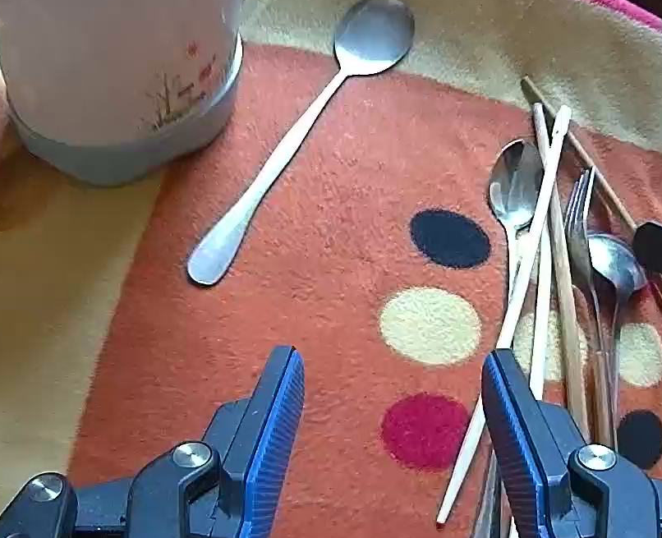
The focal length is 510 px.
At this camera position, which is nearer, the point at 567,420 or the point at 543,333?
the point at 567,420

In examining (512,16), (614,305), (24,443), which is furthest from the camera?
(512,16)

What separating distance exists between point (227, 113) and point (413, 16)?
11.5 cm

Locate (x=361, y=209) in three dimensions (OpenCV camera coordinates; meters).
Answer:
(0.013, -0.024, 0.207)

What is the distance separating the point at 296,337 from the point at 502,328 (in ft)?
0.26

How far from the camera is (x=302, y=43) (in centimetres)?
23.8

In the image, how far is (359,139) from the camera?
22.2 cm

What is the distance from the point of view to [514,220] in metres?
0.22

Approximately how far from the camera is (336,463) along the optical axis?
162 mm

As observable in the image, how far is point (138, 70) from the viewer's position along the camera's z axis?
149 millimetres

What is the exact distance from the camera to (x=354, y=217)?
0.673 ft

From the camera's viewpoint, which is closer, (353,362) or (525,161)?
(353,362)

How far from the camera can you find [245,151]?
209 millimetres

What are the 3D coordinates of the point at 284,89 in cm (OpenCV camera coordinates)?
(-2.3, -8.3, 22.6)

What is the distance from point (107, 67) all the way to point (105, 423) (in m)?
0.12

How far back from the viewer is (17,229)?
0.17 metres

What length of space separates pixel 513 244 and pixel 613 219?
69mm

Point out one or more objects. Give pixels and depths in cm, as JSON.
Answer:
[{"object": "canister", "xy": [114, 8], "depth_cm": 12.6}, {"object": "blanket", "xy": [314, 164], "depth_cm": 21.2}]
